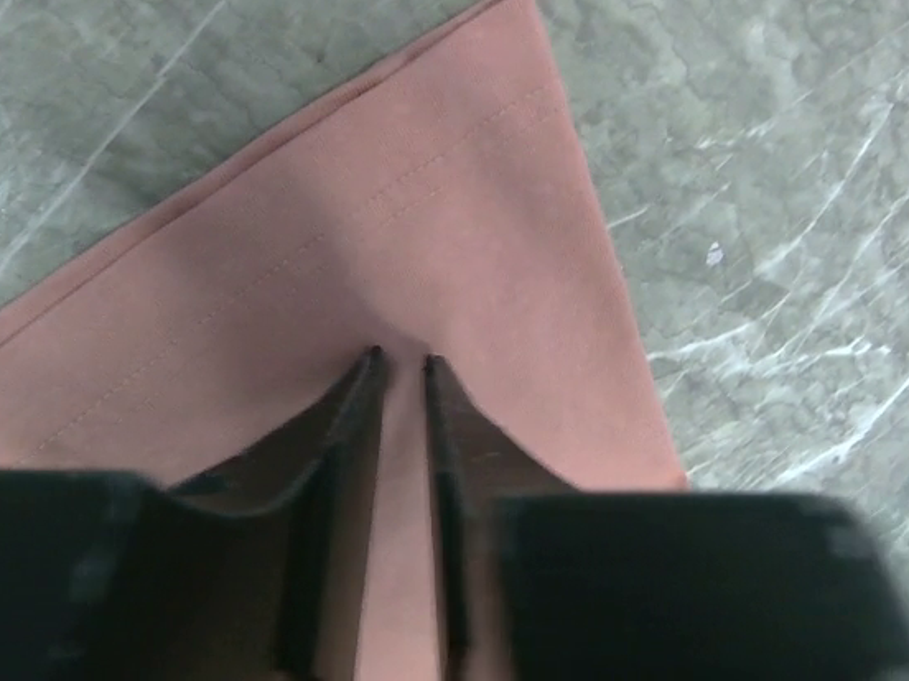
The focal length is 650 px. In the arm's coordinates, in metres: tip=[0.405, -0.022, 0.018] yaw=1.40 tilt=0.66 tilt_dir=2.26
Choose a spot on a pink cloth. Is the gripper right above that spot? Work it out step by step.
Pink cloth: pixel (417, 216)
Spot straight below the gripper: (401, 366)
Offset right in the image ≈ 0.004 m
Offset up in the image ≈ 0.034 m
Image right, in the arm's axes = (cos(yaw), sin(yaw)) = (cos(1.40), sin(1.40)) = (0.170, 0.985)
Image up, in the arm's axes = (-sin(yaw), cos(yaw)) = (-0.985, 0.170)
Move = offset right * image right + offset up * image up = 0.004 * (0.170, 0.985) + 0.034 * (-0.985, 0.170) = (-0.033, 0.010) m
New position = tip + move = (0.405, -0.022) + (-0.033, 0.010) = (0.372, -0.012) m
Length of the move = sqrt((-0.033)^2 + 0.010^2) = 0.034 m
Lined up (within 0.02 m)? 0.034 >= 0.02, so no
